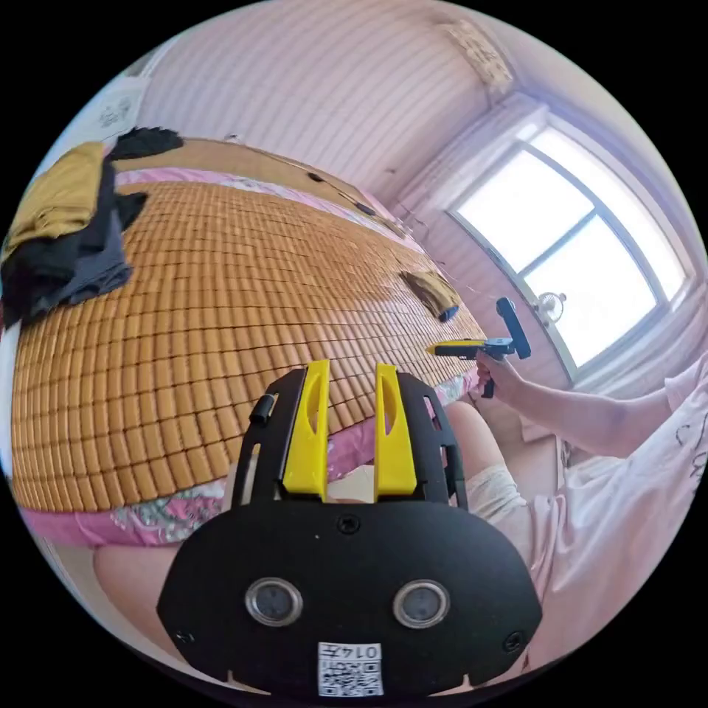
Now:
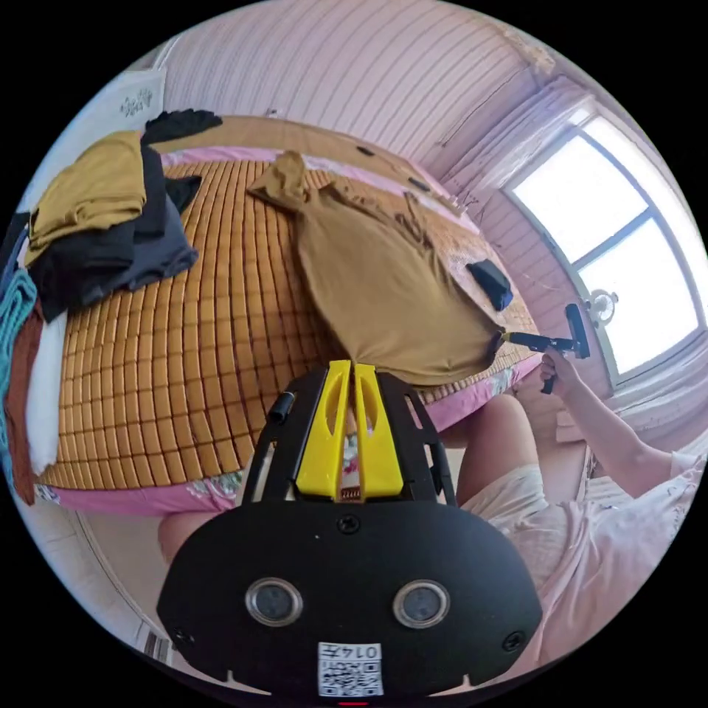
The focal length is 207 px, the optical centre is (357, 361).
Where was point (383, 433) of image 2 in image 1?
moved
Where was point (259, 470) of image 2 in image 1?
on the gripper
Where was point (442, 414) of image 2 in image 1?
hidden
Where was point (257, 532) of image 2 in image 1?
on the gripper
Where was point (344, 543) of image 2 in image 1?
on the gripper
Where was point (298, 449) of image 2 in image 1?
on the gripper
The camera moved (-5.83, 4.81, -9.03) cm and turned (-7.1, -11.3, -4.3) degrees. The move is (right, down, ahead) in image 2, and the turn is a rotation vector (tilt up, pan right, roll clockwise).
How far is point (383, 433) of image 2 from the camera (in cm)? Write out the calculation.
Match in image 1: it moved, so can't triangulate
Depth: about 7.8 cm
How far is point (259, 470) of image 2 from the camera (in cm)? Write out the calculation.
Match in image 1: it moves with the camera, so can't triangulate
Depth: about 6.3 cm
